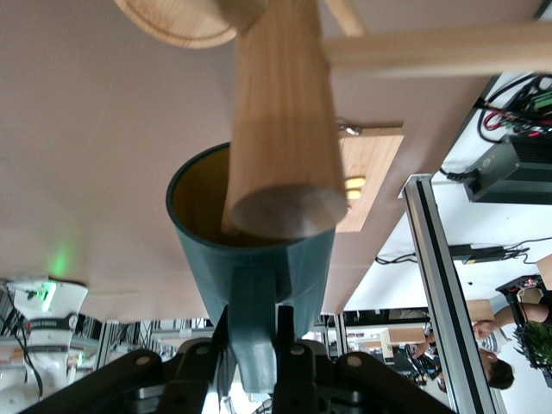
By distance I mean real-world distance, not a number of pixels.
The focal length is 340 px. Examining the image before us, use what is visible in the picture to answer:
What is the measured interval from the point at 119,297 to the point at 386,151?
117.2 cm

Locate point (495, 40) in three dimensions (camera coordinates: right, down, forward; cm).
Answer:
(7.4, -5.8, 11.3)

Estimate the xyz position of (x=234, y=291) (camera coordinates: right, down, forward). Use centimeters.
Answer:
(-1.7, 3.0, 12.4)

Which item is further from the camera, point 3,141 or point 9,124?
point 3,141

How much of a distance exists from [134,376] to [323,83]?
11.0cm

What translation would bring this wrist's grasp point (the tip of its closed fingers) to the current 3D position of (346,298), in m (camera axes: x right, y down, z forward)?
(0.294, 0.308, 1.239)

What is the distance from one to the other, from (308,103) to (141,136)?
429 millimetres

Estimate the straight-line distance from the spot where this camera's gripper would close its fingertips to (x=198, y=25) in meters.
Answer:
0.295

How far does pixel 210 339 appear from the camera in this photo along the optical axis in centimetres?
12.9

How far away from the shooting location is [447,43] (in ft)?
0.384

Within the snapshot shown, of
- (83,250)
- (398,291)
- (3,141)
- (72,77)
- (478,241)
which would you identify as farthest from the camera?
(398,291)

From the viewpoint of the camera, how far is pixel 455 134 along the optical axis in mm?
493

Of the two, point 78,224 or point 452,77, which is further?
point 78,224

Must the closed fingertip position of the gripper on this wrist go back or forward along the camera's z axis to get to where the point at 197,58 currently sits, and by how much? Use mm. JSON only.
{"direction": "forward", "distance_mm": 200}

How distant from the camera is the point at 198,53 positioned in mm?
359

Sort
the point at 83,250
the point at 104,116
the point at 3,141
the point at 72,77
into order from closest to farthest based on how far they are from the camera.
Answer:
1. the point at 72,77
2. the point at 104,116
3. the point at 3,141
4. the point at 83,250

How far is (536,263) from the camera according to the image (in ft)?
3.623

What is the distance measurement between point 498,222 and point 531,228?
0.120m

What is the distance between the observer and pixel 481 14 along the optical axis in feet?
1.092

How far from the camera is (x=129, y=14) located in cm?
30.8

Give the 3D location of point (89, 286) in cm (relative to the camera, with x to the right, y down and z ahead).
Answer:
(-64.4, 25.8, 112.7)

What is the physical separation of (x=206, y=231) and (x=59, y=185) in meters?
0.517

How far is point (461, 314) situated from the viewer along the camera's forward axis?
0.481 meters

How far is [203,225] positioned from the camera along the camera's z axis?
186mm

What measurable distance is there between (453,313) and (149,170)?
20.31 inches

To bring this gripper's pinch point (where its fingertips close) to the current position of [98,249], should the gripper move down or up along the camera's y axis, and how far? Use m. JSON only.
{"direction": "down", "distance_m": 0.036}
